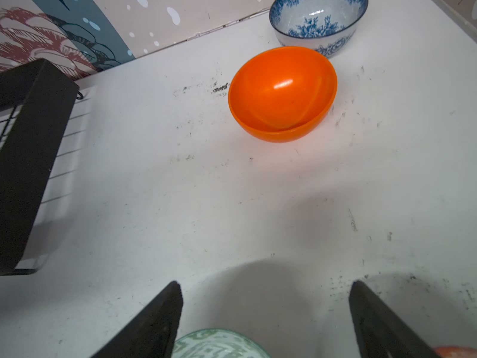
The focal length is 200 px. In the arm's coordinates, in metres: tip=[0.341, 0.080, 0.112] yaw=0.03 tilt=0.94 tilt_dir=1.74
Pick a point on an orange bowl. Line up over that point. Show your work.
Orange bowl: at (282, 92)
Spot straight below the gripper: (286, 289)
Offset right in the image: about 0.004 m
Offset up in the image: about 0.195 m
Image right, in the arm's axes = (cos(yaw), sin(yaw)) = (cos(0.03), sin(0.03)) = (1.000, 0.030)
Image up, in the arm's axes = (-sin(yaw), cos(yaw)) = (-0.030, 1.000)
Move = offset right * image right + offset up * image up = 0.004 * (1.000, 0.030) + 0.195 * (-0.030, 1.000) = (-0.002, 0.195) m
Goal = tip + move = (0.341, 0.080) + (-0.002, 0.195) = (0.339, 0.275) m
Distance to move = sqrt((-0.002)^2 + 0.195^2) = 0.195 m
Lined up already (within 0.02 m)? 0.195 >= 0.02, so no
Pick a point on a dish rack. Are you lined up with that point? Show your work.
Dish rack: at (27, 96)
Spot straight below the gripper: (286, 289)
Offset right in the image: about -0.321 m
Offset up in the image: about 0.202 m
Image right, in the arm's axes = (cos(yaw), sin(yaw)) = (cos(0.03), sin(0.03)) = (1.000, 0.030)
Image up, in the arm's axes = (-sin(yaw), cos(yaw)) = (-0.030, 1.000)
Move = offset right * image right + offset up * image up = -0.321 * (1.000, 0.030) + 0.202 * (-0.030, 1.000) = (-0.327, 0.192) m
Goal = tip + move = (0.341, 0.080) + (-0.327, 0.192) = (0.014, 0.272) m
Distance to move = sqrt((-0.327)^2 + 0.192^2) = 0.379 m
Lined up (within 0.02 m)? 0.379 >= 0.02, so no
